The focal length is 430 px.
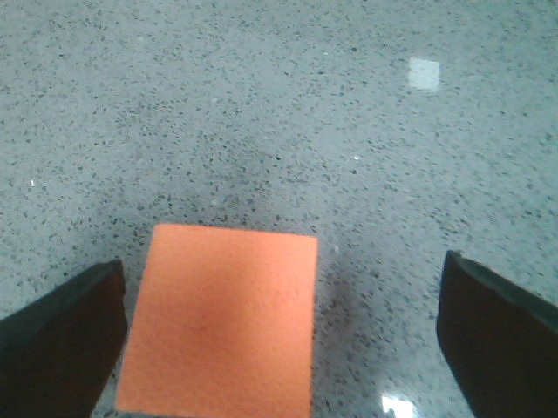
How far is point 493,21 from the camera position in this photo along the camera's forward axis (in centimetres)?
27.2

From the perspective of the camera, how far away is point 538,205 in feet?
0.73

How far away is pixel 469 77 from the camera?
25.5 centimetres

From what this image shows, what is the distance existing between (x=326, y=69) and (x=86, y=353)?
216 mm

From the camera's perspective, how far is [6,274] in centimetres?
21.0

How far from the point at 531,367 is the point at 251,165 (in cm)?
17.6

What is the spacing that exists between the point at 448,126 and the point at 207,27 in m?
0.16

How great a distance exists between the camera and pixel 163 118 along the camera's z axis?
245mm

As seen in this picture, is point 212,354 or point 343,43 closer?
point 212,354

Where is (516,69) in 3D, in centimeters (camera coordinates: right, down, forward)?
(14.1, -7.2, 25.7)

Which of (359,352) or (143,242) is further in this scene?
(143,242)

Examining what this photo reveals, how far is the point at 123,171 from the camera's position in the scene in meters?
0.23

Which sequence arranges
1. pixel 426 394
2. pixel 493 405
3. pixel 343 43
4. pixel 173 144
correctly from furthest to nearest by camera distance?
pixel 343 43 → pixel 173 144 → pixel 426 394 → pixel 493 405

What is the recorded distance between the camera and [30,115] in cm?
24.6

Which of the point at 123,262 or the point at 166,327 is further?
the point at 123,262

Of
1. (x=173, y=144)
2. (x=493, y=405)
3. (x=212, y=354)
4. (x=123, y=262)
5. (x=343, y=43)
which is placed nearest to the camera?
(x=493, y=405)

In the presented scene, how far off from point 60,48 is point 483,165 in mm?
258

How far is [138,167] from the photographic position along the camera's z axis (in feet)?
0.76

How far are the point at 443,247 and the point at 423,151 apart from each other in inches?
2.15

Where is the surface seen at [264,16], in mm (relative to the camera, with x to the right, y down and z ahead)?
(-10, -111, 275)

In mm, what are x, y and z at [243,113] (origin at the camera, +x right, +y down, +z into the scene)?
(-21, -44, 246)

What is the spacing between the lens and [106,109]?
248 mm

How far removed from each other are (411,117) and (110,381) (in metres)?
0.20
